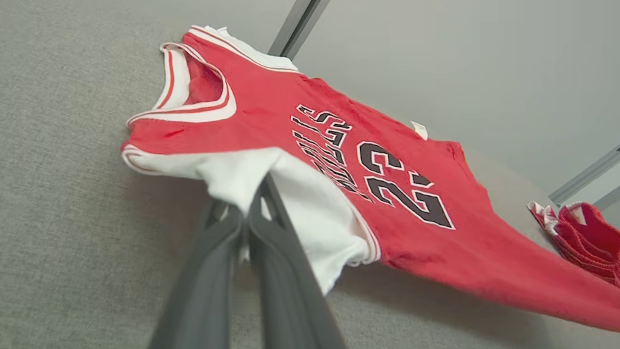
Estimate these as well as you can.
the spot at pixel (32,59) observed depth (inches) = 9.2
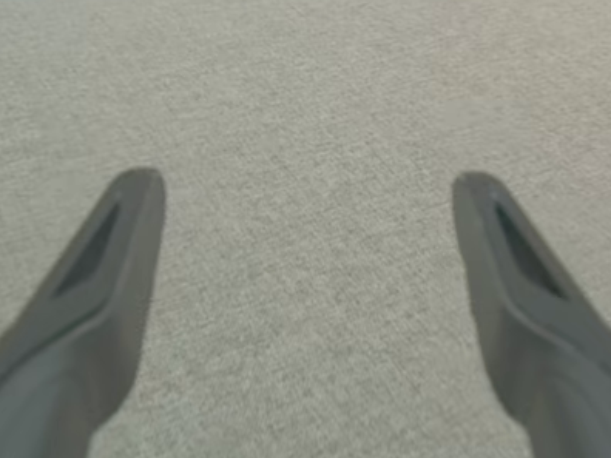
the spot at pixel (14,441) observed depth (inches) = 2.8
